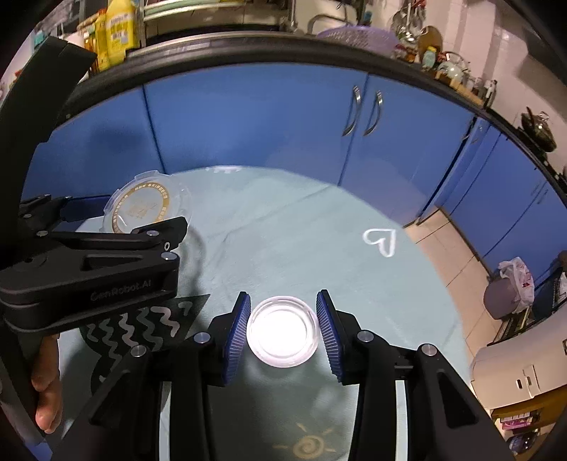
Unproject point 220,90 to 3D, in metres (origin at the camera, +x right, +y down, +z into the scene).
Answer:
(-0.082, -0.197, 0.227)

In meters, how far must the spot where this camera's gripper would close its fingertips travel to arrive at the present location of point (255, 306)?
0.058

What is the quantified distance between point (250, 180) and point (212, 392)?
0.802 ft

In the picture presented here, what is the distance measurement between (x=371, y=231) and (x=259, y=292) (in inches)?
5.81

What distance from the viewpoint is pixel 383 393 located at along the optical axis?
0.048 meters

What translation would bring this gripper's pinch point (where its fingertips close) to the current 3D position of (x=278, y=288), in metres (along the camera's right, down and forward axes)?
(-0.006, 0.006, 0.060)

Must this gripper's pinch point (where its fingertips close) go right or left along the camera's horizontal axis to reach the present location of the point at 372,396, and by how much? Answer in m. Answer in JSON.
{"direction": "right", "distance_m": 0.025}

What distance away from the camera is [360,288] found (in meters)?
0.196

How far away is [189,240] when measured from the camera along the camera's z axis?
0.212 metres

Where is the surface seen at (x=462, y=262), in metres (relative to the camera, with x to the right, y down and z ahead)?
(1.058, 0.125, 0.960)

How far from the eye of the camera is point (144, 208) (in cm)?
13.1

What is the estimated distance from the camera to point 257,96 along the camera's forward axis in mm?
257

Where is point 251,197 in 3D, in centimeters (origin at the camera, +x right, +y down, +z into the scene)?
(-3.9, -5.2, 25.7)

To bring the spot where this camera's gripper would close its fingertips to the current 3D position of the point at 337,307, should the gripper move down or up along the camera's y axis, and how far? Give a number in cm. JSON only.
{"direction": "down", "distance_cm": 2.2}

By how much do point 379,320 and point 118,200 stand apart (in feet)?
0.804

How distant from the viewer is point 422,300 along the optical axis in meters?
0.191

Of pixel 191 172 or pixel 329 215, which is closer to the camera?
pixel 329 215

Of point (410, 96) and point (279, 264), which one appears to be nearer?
point (279, 264)

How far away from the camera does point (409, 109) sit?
387 millimetres

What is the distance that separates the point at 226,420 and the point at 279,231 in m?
0.186

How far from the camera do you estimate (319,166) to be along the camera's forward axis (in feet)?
1.405

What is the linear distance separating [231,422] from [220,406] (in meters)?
0.016

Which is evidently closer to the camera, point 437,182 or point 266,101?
point 266,101

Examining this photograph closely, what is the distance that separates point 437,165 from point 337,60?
0.693 metres

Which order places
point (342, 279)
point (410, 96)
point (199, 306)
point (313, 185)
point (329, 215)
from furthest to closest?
point (410, 96)
point (313, 185)
point (329, 215)
point (342, 279)
point (199, 306)

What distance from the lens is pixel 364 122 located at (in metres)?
0.376

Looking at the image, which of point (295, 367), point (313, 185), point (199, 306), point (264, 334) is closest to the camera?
point (264, 334)
